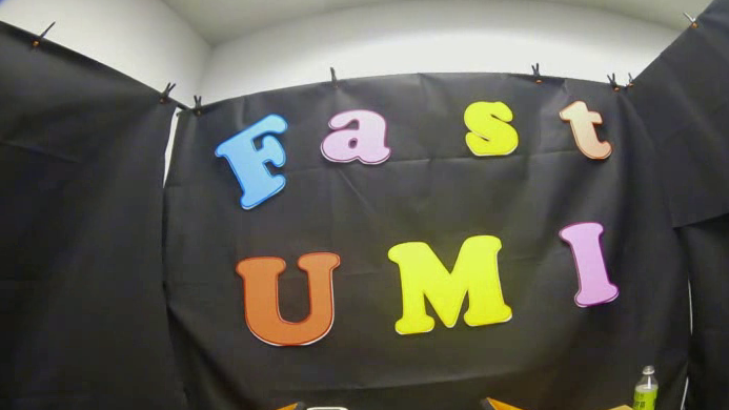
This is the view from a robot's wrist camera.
Along the camera's viewing axis, the surface at (385, 60) is 171.1 cm out.
Along the camera's viewing axis, the surface at (594, 377) is 67.9 cm out.
Between the surface at (191, 59) and the surface at (519, 82), the one lying at greater depth is the surface at (191, 59).
In camera coordinates, the surface at (179, 277) has a depth of 91.6 cm.
Of the surface at (459, 195) and the surface at (384, 6), the camera is farther from the surface at (384, 6).
